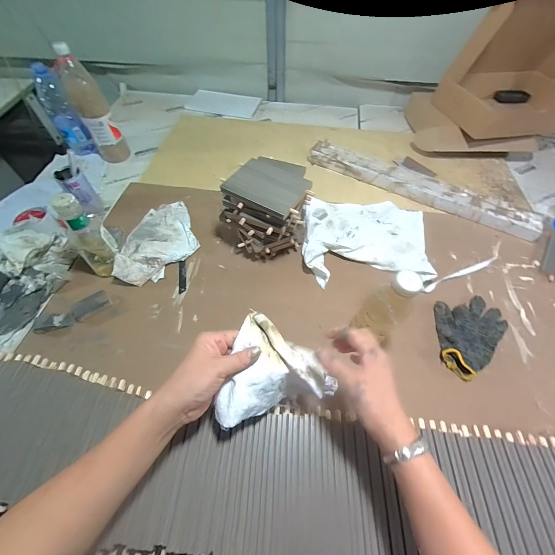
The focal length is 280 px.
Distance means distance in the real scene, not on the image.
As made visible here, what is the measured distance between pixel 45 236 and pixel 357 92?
1.205 m

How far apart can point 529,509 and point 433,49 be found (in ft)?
4.392

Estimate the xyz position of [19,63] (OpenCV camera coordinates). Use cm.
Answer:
(-103.8, -86.3, 110.9)

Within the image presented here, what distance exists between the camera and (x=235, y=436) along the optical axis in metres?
0.369

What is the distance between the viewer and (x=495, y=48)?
2.916 feet

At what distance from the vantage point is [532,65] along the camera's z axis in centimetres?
90.8

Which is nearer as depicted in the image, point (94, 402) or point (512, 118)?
point (94, 402)

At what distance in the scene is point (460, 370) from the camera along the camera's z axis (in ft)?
1.720

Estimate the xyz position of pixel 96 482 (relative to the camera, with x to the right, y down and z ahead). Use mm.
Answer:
(-170, 192, 259)

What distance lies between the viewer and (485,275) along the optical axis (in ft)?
2.185

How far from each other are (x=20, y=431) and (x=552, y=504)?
0.688m

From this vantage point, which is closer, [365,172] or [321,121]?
[365,172]

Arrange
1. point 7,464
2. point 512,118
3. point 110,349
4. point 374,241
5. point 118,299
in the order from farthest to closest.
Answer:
point 512,118
point 374,241
point 118,299
point 110,349
point 7,464

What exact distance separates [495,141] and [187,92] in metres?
1.156

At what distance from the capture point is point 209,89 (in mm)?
1202

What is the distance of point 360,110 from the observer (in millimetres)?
1144

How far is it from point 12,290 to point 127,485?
0.574 m

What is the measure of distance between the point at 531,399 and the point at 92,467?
2.280 feet

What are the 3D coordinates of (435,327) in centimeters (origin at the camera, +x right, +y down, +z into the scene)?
(33.2, 10.4, 57.6)

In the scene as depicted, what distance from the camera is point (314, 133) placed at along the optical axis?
96.6 cm

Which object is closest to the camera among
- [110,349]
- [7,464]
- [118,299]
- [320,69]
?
[7,464]

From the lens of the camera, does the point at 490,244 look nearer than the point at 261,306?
No

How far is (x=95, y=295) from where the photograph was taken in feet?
1.938
